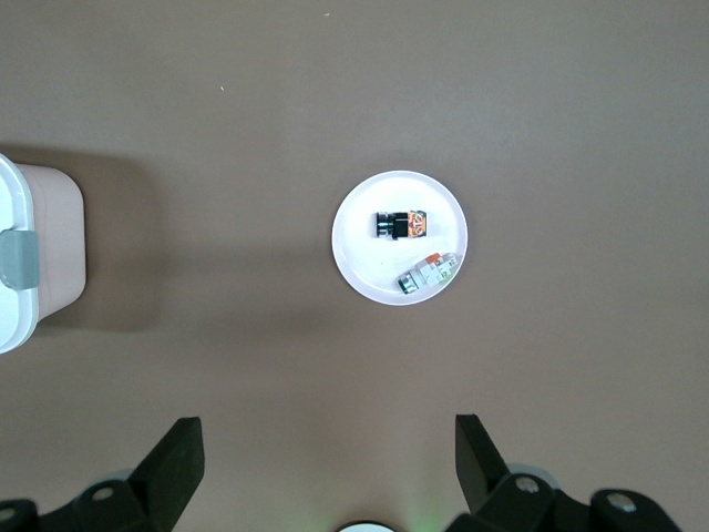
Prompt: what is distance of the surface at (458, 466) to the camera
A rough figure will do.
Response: 14 centimetres

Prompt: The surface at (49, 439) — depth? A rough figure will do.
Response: 68 centimetres

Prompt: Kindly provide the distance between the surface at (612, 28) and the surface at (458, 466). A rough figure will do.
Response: 62 centimetres

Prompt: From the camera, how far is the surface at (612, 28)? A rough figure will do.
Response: 54 centimetres

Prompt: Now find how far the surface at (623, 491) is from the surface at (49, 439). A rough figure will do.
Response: 84 centimetres

